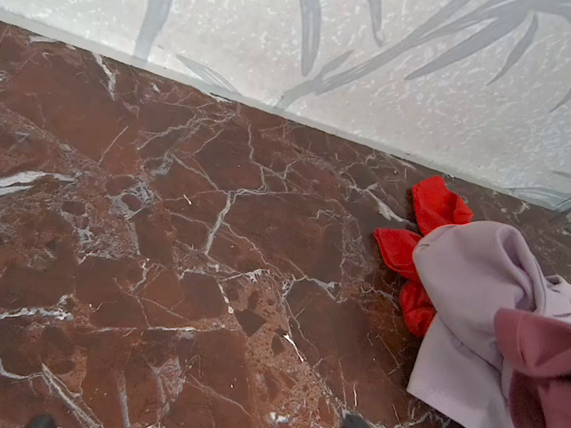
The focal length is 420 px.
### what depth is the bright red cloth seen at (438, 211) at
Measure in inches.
25

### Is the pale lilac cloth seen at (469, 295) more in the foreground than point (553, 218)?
yes

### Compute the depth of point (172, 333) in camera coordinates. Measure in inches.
14

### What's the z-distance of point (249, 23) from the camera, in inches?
19

